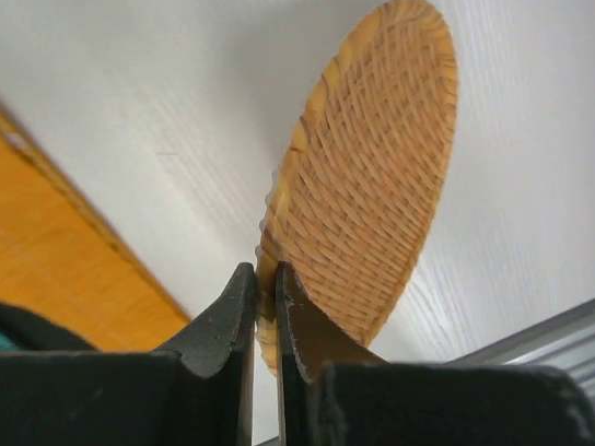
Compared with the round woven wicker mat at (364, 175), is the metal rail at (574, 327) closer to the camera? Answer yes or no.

No.

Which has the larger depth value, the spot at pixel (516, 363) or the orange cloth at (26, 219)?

The spot at pixel (516, 363).

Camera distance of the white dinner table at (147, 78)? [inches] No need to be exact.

9 inches.

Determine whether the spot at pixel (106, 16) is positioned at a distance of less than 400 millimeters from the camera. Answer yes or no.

Yes.

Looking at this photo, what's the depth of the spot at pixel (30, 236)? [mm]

244 millimeters.

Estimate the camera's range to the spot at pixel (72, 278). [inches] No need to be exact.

10 inches.

